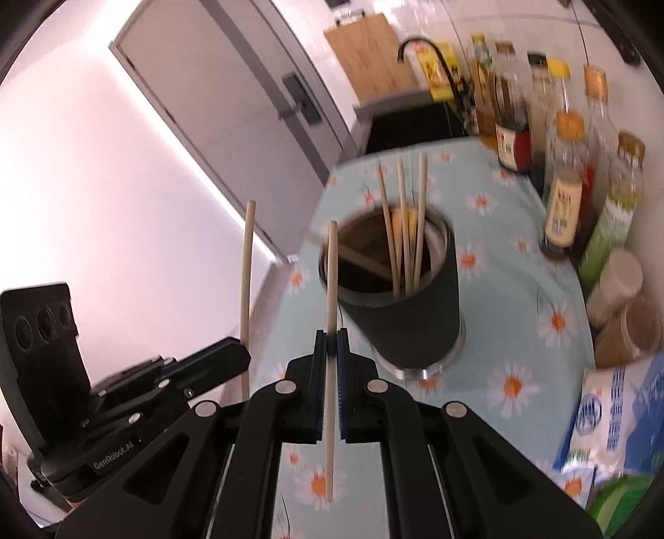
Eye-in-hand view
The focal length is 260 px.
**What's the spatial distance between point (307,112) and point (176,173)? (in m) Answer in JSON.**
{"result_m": 0.85}

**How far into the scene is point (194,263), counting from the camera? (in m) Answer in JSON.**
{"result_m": 1.37}

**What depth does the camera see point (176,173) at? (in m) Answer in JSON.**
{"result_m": 1.22}

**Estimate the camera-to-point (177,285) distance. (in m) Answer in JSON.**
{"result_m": 1.26}

